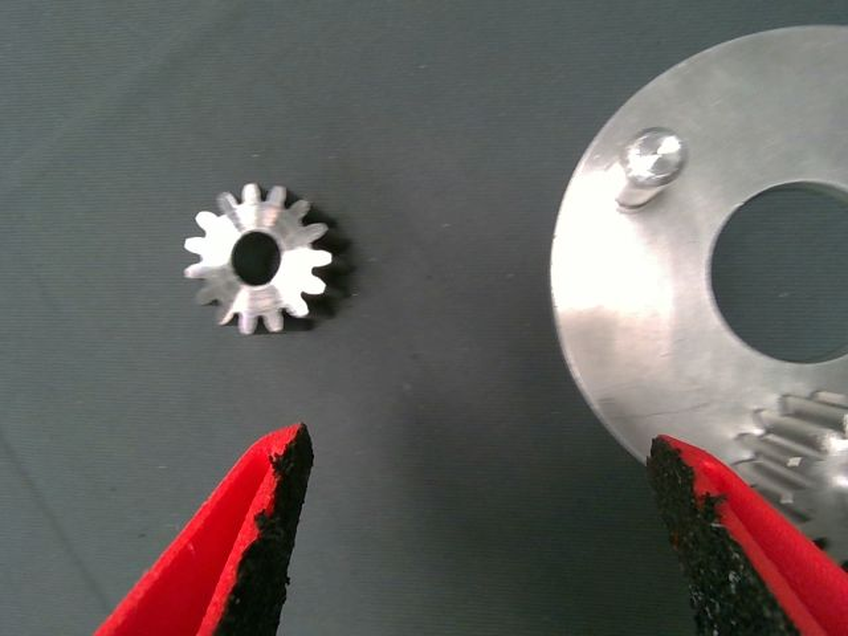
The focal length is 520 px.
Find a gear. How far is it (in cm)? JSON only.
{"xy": [255, 231], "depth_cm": 13.8}
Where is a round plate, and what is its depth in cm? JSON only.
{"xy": [755, 105], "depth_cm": 13.9}
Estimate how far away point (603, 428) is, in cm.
15.0
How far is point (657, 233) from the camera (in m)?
0.142
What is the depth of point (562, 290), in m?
0.145
